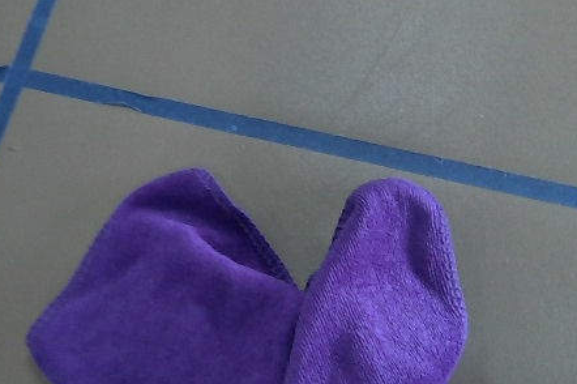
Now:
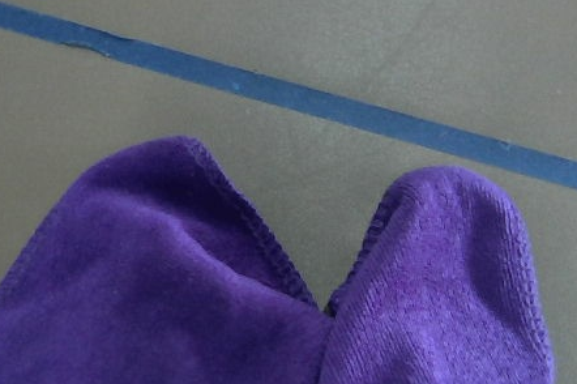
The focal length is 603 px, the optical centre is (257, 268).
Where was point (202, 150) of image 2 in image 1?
[210, 178]
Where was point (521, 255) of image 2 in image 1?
[443, 242]
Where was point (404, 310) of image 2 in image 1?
[356, 286]
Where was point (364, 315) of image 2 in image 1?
[326, 290]
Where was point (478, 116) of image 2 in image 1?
[418, 139]
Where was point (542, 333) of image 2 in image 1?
[459, 299]
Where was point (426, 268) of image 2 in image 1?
[372, 255]
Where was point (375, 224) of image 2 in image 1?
[339, 224]
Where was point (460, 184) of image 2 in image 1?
[398, 192]
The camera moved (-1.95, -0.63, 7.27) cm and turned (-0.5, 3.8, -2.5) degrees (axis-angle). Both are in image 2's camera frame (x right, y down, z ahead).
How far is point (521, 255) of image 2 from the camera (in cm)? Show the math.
In image 1: (443, 242)
Lens distortion: small
Corrected for the turn = (443, 242) rotated by (0.5, -3.8, 2.5) degrees = (401, 244)
Parallax in x = 401 - 521 = -120 px
Pixels from centre = 401 - 257 = 144 px
Depth = (focal length × move right - pixels from centre × move ahead) / parallax = (603 × (-1.95) - 144 × 7.27) / (-120) = (-1175.85 - 1046.88) / (-120) = -2222.73 / (-120) = 18.5 cm
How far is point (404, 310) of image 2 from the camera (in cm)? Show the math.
In image 1: (356, 286)
Lens distortion: small
Corrected for the turn = (356, 286) rotated by (0.5, -3.8, 2.5) degrees = (315, 284)
Parallax in x = 315 - 404 = -89 px
Pixels from centre = 315 - 257 = 58 px
Depth = (focal length × move right - pixels from centre × move ahead) / parallax = (603 × (-1.95) - 58 × 7.27) / (-89) = (-1175.85 - 421.66) / (-89) = -1597.51 / (-89) = 17.9 cm
